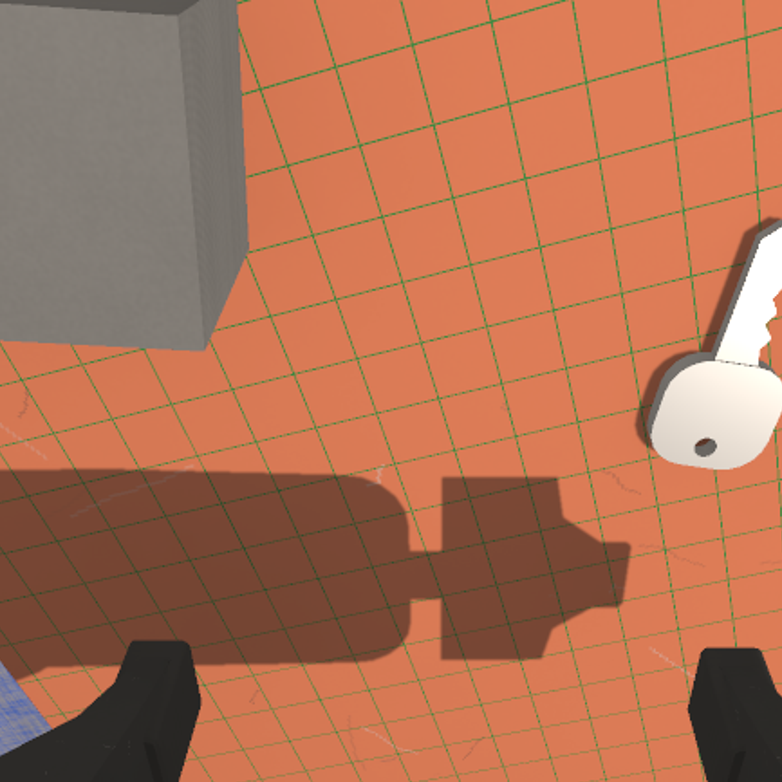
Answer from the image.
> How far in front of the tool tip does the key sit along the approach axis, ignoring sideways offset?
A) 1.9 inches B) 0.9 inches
B) 0.9 inches
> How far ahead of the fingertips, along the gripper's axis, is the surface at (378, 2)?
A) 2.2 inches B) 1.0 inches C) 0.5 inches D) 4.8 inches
B) 1.0 inches
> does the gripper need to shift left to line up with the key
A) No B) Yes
A) No
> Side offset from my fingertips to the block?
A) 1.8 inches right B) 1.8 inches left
B) 1.8 inches left
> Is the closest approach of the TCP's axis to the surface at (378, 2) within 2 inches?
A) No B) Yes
A) No
